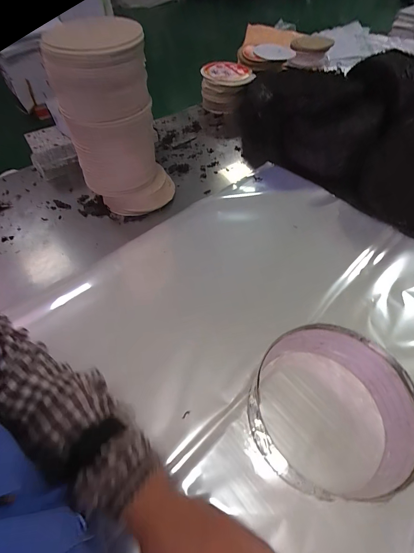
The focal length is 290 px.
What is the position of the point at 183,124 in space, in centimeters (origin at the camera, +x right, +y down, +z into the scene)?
(-7.5, -47.7, 91.0)

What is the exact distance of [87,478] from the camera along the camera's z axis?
0.869 ft

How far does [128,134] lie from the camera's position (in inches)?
20.72

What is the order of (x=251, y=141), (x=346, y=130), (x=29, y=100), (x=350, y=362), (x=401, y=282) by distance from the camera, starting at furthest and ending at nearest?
1. (x=29, y=100)
2. (x=251, y=141)
3. (x=346, y=130)
4. (x=401, y=282)
5. (x=350, y=362)

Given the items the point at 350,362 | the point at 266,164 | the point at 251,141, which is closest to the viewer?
the point at 350,362

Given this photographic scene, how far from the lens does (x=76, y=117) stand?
501 mm

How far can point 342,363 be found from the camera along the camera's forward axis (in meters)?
0.444

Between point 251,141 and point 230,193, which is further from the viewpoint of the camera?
point 251,141

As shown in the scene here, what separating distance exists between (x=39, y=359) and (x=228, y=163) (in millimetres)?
666

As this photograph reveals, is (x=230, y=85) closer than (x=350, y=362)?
No

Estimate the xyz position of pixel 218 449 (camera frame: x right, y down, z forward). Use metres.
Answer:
(0.015, 0.230, 0.388)

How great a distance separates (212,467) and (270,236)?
438 millimetres

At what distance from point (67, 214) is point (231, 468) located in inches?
24.14

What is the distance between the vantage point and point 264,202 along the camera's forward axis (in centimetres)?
67.6

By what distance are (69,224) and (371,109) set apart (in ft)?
2.426

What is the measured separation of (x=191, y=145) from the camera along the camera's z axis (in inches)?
32.72

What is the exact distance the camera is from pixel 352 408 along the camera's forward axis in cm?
42.6

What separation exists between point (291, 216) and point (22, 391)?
55.9 centimetres

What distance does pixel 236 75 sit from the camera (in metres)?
0.884

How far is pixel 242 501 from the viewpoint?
354mm

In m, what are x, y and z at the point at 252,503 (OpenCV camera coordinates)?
(0.055, 0.276, 0.354)

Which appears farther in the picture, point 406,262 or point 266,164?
point 266,164

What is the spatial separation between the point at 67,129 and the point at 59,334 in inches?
20.43
